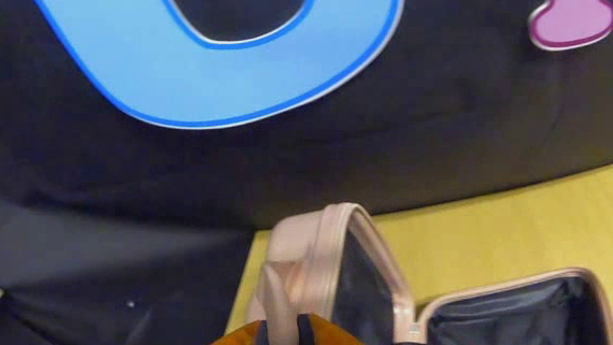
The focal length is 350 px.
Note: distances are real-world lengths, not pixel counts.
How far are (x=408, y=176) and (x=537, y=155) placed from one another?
21.0cm

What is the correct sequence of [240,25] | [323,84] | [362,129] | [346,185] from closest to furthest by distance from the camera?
1. [240,25]
2. [323,84]
3. [362,129]
4. [346,185]

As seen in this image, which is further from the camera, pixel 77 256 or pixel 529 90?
pixel 77 256

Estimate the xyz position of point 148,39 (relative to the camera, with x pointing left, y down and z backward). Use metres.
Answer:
(0.137, -0.132, -0.262)

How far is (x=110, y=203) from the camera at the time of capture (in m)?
0.480

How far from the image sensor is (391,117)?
377mm

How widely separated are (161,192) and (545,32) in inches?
21.11

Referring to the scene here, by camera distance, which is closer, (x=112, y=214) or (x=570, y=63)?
(x=570, y=63)

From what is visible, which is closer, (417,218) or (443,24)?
(443,24)

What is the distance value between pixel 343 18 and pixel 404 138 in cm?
19.3

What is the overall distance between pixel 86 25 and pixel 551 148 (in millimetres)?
602

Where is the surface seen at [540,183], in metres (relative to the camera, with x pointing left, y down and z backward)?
(-0.390, 0.023, -0.487)

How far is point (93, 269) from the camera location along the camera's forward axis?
51.5 cm

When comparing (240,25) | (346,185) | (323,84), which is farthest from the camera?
(346,185)

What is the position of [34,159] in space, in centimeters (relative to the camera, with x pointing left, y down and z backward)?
(38.2, -1.8, -38.3)

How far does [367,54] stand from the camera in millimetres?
297

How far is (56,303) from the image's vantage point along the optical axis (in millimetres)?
465

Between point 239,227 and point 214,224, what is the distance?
43mm

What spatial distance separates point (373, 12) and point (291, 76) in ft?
0.330

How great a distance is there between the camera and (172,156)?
0.414m

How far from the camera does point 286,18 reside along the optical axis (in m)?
0.263

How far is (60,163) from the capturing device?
1.307ft

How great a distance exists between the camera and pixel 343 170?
0.445m
